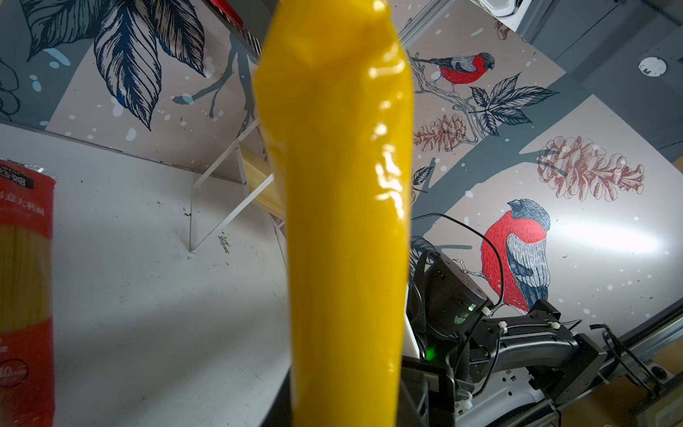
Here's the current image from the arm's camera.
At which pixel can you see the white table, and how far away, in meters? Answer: 147,295, 0.35 m
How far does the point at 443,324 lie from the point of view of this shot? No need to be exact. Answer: About 0.24 m.
